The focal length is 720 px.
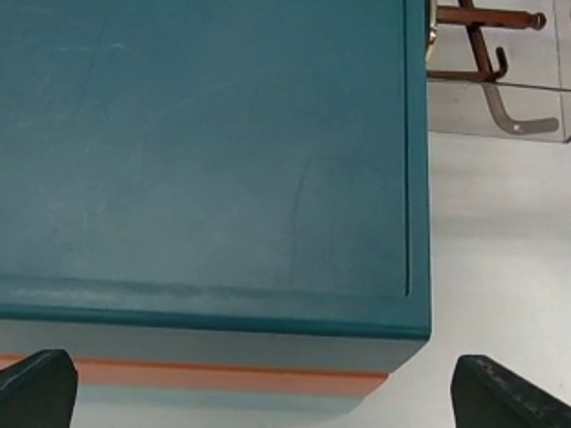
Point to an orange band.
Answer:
(132,375)

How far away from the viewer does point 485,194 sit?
524mm

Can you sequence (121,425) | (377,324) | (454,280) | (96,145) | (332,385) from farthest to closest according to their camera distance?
(454,280), (121,425), (332,385), (96,145), (377,324)

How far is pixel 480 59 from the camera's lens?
460mm

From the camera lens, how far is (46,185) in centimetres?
26.0

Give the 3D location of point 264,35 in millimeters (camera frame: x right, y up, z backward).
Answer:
(-8, 69, -289)

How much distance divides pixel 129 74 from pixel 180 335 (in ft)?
0.334

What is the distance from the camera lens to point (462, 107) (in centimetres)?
44.5

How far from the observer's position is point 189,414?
454 millimetres

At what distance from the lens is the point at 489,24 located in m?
0.467

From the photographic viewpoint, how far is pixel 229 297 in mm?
248

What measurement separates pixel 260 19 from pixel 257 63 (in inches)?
0.80

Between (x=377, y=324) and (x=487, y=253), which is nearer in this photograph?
(x=377, y=324)

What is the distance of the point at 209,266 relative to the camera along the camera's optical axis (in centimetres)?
25.2

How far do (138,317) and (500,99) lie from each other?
270mm

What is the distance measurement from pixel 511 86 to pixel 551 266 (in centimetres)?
15.7

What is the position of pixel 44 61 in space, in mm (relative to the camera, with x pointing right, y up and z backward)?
(-92, 58, -280)

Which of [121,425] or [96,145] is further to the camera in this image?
[121,425]
